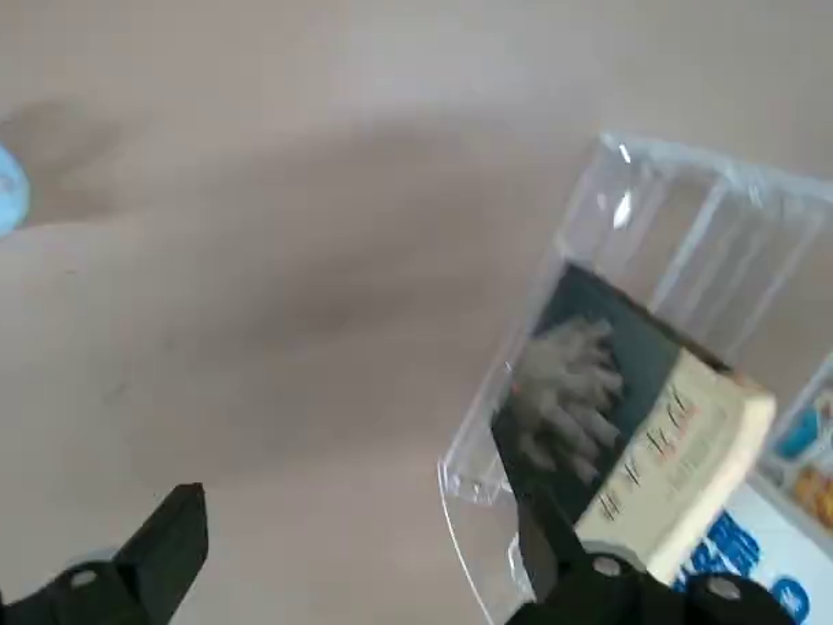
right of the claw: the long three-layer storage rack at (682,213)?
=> yes
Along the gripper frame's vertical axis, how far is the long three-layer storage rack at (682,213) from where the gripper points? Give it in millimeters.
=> up by 90 mm
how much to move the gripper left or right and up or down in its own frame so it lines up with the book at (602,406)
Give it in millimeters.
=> right by 133 mm; down by 30 mm
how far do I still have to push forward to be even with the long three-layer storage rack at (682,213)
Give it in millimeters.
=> ~259 mm
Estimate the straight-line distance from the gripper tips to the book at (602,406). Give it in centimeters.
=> ~21.2 cm
